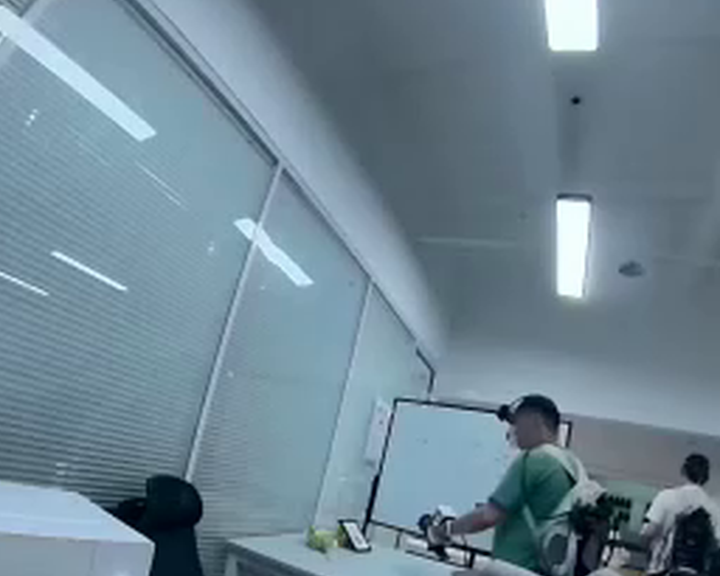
Which sits closer to the camera, the surface at [333, 243] or the surface at [74, 214], in this frame? the surface at [74, 214]
Which sits closer to the camera, the surface at [364, 347] or the surface at [324, 434], in this frame? the surface at [324, 434]
Which sits closer to the camera, the surface at [279, 434] or the surface at [665, 200], in this frame? the surface at [279, 434]
